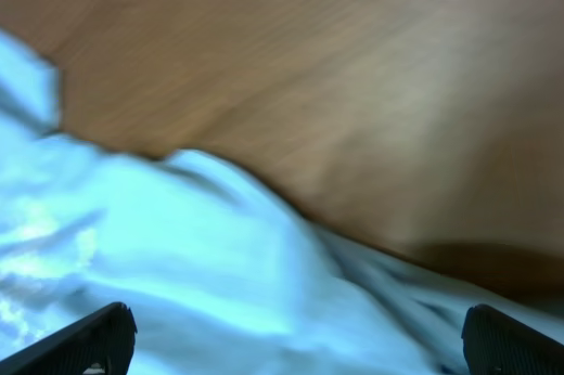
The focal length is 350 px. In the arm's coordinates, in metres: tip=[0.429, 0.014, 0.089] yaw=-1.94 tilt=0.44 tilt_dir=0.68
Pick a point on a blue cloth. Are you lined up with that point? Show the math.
Blue cloth: at (276, 308)
Where the gripper would land: (369, 224)
Error right in the picture: about -0.054 m
Error up in the picture: about -0.060 m
Picture right, in the arm's axes = (cos(yaw), sin(yaw)) = (cos(-1.94), sin(-1.94)) = (-0.361, -0.933)
Picture up, in the arm's axes = (-sin(yaw), cos(yaw)) = (0.933, -0.361)
Move = error right * picture right + error up * picture up = -0.054 * (-0.361, -0.933) + (-0.060) * (0.933, -0.361) = (-0.036, 0.072) m
Goal = tip + move = (0.429, 0.014) + (-0.036, 0.072) = (0.393, 0.086) m
Distance to move = sqrt((-0.036)^2 + 0.072^2) = 0.080 m
Lined up (within 0.02 m)? 0.080 >= 0.02, so no
